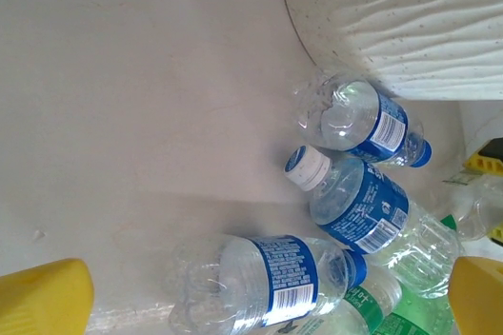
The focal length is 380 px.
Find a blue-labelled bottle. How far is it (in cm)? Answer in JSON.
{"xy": [344, 115], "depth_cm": 25.8}
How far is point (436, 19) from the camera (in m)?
0.210
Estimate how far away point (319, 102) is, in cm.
26.6
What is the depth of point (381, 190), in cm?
27.1
